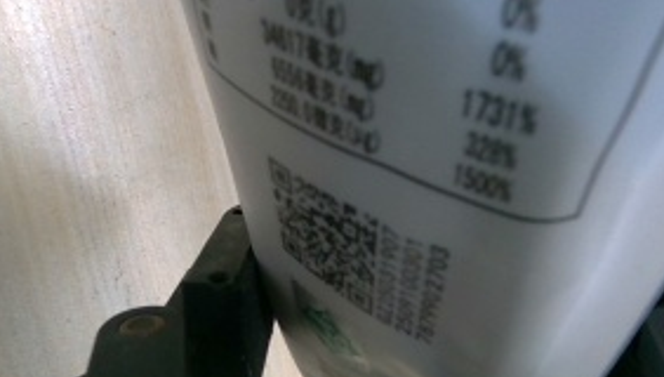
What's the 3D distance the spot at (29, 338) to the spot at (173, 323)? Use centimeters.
9.9 centimeters.
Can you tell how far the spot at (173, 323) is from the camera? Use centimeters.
7.1 centimeters.
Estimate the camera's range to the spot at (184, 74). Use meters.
0.187 meters.
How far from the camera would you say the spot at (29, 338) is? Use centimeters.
14.4 centimeters.
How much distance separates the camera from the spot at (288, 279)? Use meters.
0.078 meters.
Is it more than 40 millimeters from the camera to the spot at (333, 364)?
Yes.
